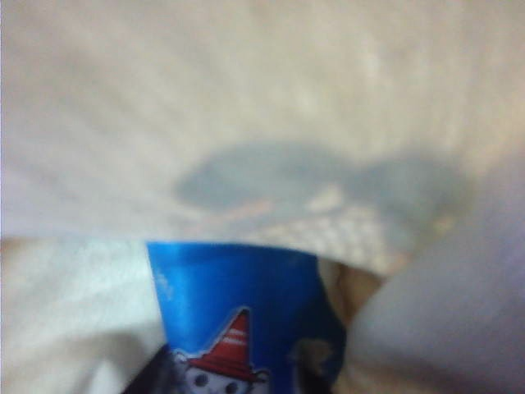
### Verify: TCP axis passes within 2 cm of the case at x=238, y=321. Reply YES or NO.
YES

### please estimate depth for the case at x=238, y=321
A rough figure will do. Reply in plain English.
About 9 cm from the camera.

